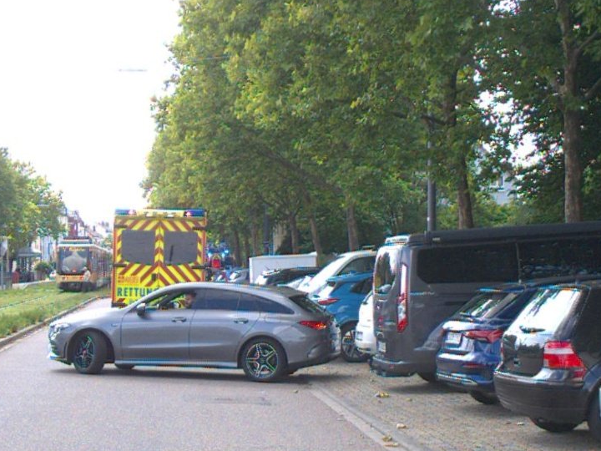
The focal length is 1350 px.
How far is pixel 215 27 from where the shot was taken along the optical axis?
23.5 metres

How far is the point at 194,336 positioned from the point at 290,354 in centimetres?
151

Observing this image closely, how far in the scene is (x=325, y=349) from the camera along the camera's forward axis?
2035 cm

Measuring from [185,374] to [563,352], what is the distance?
10.3 metres

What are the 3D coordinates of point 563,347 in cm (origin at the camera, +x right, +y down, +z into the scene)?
(229, 101, 1180)

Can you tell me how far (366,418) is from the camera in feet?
49.1

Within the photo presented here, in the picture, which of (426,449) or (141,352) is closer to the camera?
(426,449)

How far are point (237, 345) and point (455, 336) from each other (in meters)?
5.62

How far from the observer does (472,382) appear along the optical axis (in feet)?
49.4

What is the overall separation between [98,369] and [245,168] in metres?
39.5

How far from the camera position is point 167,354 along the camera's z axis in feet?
67.6

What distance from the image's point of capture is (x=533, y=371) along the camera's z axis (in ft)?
40.0

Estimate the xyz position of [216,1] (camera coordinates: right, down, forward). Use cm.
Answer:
(-147, -371, 2355)

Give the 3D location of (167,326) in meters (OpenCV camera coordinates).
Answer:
(-2.05, 1.49, 20.61)

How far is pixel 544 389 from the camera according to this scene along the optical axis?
11855mm

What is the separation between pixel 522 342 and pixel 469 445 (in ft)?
3.37

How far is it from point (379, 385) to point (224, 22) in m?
7.29

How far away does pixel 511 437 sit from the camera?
12.7 metres

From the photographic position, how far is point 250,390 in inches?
732

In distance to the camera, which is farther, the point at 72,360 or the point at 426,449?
the point at 72,360
